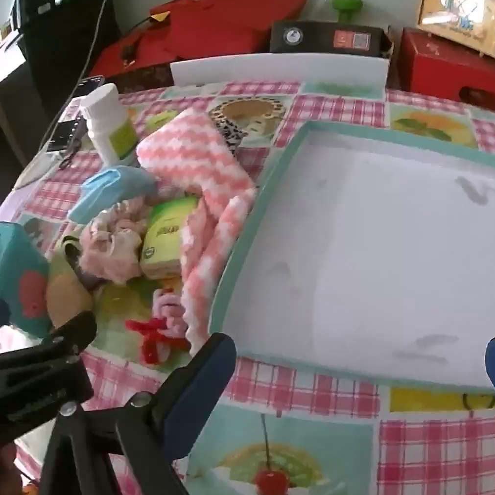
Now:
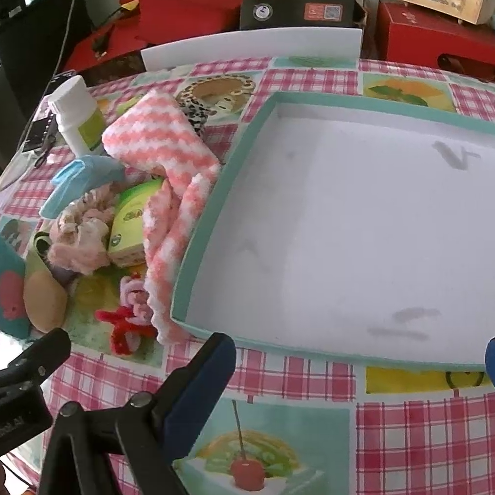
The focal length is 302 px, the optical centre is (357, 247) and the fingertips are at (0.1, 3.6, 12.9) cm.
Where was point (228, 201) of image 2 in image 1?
[263, 225]
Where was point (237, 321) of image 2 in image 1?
[268, 339]
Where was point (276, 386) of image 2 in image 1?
[305, 401]
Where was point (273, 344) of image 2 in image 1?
[302, 362]
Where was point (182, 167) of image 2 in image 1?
[219, 188]
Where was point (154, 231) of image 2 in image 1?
[192, 249]
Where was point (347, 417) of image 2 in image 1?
[370, 433]
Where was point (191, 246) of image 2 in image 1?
[228, 266]
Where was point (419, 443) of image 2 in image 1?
[436, 459]
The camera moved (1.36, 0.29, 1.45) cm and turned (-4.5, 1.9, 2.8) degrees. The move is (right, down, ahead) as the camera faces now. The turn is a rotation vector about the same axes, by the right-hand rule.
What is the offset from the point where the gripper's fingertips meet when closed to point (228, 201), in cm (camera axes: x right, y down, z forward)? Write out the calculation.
Match in image 1: (263, 225)
Lens distortion: too large to triangulate
Depth by eye ~ 20.8 cm
Right of the camera ~ -9.6 cm
Down from the camera ~ -3.4 cm
Offset = (right, down, depth) - fingertips = (-9.6, -3.4, 20.8) - (0.1, 3.6, 12.9) = (-9.7, -7.0, 7.9) cm
Between the fingers? no
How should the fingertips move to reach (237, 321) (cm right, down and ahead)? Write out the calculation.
Match in image 1: (268, 339)
Lens distortion: too large to triangulate
Depth by eye ~ 17.4 cm
Right of the camera ~ -7.5 cm
Down from the camera ~ 4.7 cm
Offset = (right, down, depth) - fingertips = (-7.5, 4.7, 17.4) - (0.1, 3.6, 12.9) = (-7.6, 1.1, 4.5) cm
Between the fingers? no
